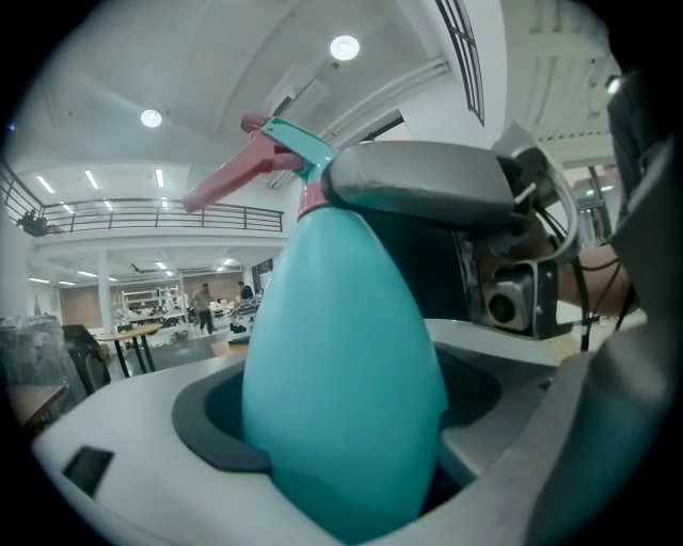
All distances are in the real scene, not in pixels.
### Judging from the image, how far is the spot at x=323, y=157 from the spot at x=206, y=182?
Roughly 101 millimetres.

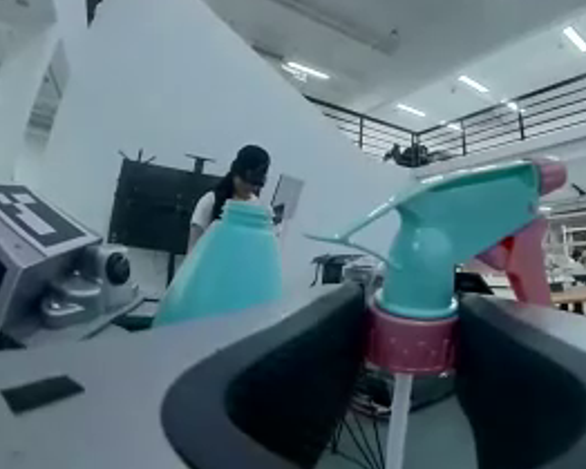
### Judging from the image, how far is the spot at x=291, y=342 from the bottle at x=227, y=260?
Roughly 78 millimetres.

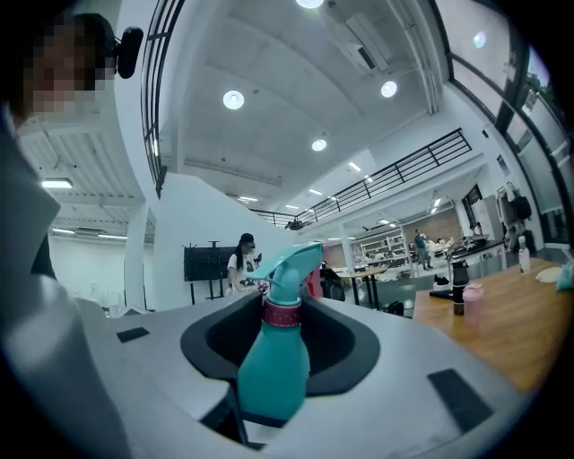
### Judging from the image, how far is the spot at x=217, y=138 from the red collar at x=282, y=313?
Roughly 4468 millimetres.

